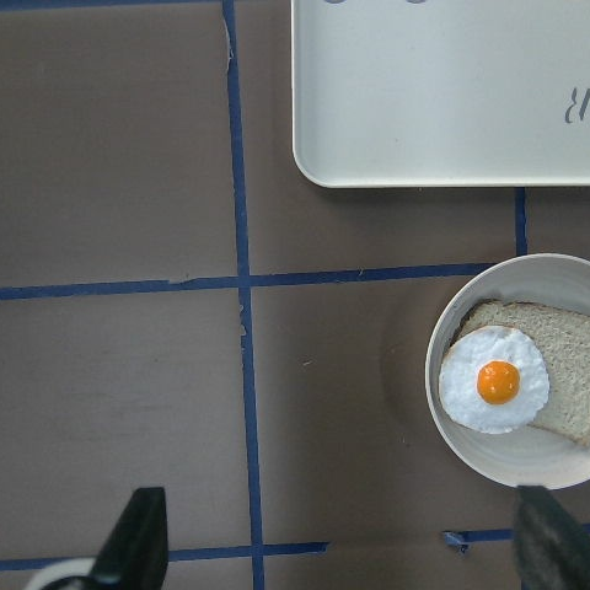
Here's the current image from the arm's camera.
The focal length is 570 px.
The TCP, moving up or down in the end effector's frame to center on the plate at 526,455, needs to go 4.6 inches down.
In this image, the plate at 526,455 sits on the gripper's right.
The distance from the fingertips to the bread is 15.5 inches.
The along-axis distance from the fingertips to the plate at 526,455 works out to 12.8 inches.
